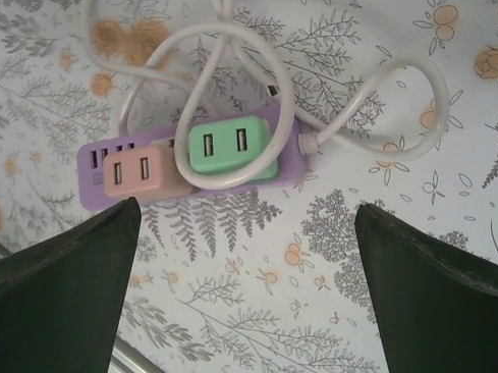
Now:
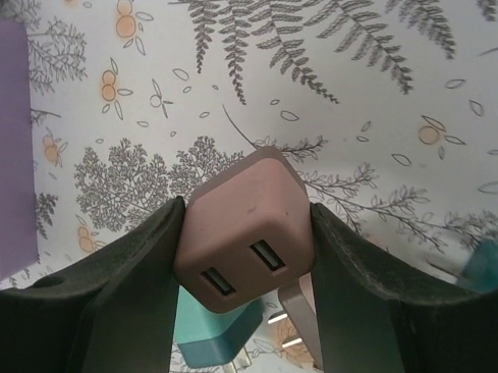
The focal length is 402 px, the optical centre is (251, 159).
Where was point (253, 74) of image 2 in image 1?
out of view
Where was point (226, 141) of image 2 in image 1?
[479, 245]
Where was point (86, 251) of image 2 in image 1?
[289, 262]
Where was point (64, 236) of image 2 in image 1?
[272, 243]
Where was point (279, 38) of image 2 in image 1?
out of view
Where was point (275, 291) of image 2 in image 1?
hidden
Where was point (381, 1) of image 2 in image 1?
out of view
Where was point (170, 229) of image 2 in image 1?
on the gripper
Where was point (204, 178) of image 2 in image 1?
hidden
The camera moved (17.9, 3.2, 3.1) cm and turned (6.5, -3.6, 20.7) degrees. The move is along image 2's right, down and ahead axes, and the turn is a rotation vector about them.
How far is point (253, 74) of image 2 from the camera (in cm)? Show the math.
In image 1: out of view, so can't triangulate
Depth ≈ 18.5 cm
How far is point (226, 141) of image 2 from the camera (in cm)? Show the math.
In image 1: (479, 245)
Lens distortion: small
With the camera's turn undone = (479, 245) rotated by (-6.5, 3.6, -20.7) degrees = (544, 200)
Shift in x = 544 − 226 = 318 px
Pixels from centre = 544 − 251 = 293 px
Depth = (focal length × move right − pixels from centre × move ahead) / shift = (402 × 17.9 − 293 × 3.1) / 318 = (7195.8 − 908.3) / 318 = 6287.5 / 318 = 19.8 cm
